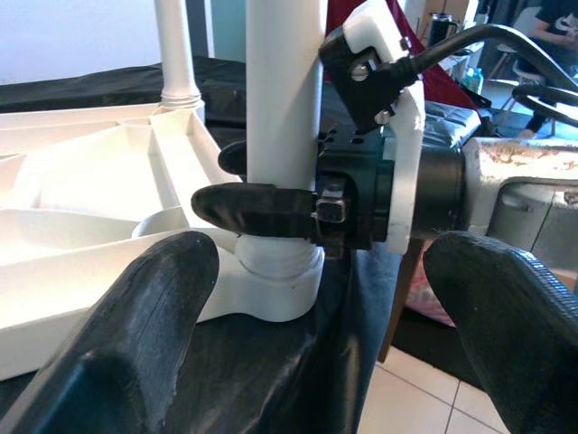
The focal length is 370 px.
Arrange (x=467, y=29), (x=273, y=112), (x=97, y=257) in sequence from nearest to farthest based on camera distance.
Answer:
1. (x=467, y=29)
2. (x=273, y=112)
3. (x=97, y=257)

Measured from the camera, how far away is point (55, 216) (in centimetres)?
23.8

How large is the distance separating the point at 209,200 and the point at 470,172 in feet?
0.415

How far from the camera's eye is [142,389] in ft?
0.204

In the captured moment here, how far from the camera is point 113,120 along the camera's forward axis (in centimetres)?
37.8

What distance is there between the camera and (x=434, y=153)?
0.582 feet

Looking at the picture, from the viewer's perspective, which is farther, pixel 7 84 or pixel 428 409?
pixel 428 409

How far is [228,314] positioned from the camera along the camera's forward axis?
220mm

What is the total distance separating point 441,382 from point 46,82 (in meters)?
1.013

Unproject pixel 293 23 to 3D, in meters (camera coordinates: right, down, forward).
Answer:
(-0.001, -0.079, 0.148)

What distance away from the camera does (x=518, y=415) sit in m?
0.069

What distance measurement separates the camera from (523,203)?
155mm

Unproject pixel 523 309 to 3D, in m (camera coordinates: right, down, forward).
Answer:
(0.042, 0.017, 0.067)

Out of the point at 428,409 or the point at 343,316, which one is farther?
the point at 428,409

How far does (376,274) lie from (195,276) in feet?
0.612

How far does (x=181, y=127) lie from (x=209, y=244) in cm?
33.9

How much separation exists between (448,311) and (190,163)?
289 millimetres

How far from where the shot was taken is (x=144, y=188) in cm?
31.5

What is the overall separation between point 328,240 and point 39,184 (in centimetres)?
25.7

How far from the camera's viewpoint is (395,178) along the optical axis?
0.157 metres

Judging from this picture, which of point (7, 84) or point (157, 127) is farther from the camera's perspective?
point (7, 84)

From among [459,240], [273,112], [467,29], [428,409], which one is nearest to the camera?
[459,240]

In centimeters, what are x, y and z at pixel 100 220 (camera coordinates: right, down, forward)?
(-12.8, 0.2, 23.9)
